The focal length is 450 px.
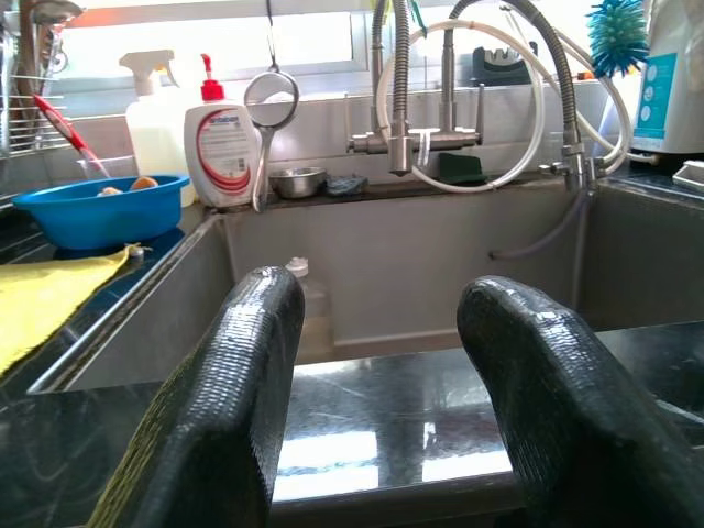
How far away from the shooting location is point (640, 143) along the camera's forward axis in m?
0.599

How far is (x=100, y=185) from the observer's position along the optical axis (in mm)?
514

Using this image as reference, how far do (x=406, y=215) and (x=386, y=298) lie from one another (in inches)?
4.94

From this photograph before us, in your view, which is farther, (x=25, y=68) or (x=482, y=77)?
(x=482, y=77)

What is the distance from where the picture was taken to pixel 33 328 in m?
0.259

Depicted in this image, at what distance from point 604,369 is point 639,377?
0.465 ft

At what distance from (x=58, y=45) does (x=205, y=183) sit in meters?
0.225

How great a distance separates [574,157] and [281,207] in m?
0.354

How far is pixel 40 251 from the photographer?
437 millimetres

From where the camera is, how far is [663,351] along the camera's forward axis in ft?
0.629

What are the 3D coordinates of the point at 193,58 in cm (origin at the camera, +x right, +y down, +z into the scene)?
(-20.4, -25.3, 55.2)

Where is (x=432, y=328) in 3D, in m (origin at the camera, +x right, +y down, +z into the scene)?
(0.115, 0.101, 0.665)

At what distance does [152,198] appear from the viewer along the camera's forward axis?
1.411ft

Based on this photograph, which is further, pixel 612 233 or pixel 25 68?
pixel 612 233

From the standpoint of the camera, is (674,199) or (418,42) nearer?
(674,199)

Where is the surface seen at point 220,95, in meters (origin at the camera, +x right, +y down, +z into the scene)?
(-0.170, -0.208, 0.556)

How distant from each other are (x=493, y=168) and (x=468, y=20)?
0.204m

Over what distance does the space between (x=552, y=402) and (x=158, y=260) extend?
1.247 feet

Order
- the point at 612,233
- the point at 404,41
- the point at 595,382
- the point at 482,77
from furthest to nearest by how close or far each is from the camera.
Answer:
the point at 482,77, the point at 612,233, the point at 404,41, the point at 595,382

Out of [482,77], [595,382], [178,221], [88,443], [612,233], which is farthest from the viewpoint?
[482,77]

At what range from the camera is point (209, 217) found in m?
0.542

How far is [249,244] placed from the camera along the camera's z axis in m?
0.597

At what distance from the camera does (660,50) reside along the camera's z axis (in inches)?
21.64
